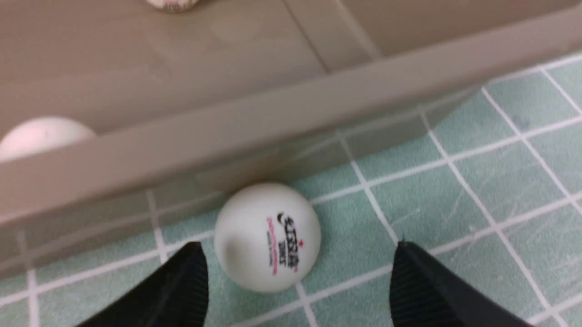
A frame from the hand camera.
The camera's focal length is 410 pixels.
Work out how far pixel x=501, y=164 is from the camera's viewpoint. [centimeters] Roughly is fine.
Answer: 22 centimeters
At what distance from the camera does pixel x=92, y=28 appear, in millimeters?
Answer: 230 millimeters
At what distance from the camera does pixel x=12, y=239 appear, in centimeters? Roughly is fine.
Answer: 13 centimeters
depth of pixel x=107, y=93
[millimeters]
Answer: 208 millimeters
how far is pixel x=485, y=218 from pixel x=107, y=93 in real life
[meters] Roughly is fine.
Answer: 0.20 meters
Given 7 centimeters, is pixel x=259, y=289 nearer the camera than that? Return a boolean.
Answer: false
